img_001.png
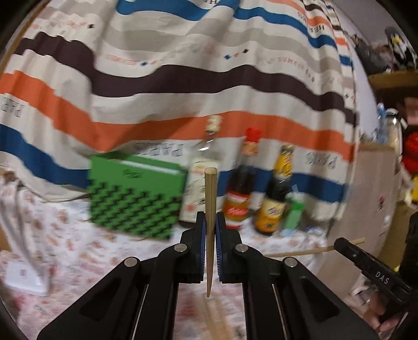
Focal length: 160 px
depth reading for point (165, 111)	318 mm
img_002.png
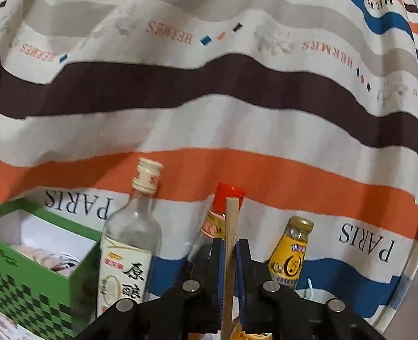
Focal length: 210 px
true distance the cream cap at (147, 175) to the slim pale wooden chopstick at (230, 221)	134 mm
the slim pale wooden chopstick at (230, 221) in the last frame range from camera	116 mm
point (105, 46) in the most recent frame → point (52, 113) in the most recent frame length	95 mm
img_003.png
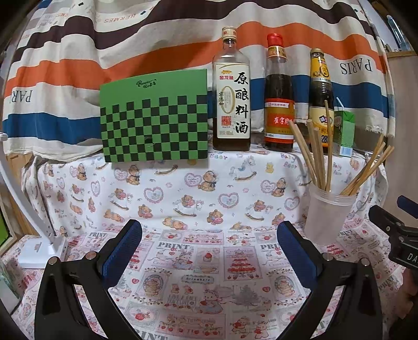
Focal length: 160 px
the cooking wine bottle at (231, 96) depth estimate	249 mm
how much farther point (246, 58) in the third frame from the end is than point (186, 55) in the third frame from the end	60 mm
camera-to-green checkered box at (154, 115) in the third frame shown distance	207 mm
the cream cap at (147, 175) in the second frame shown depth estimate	223 mm
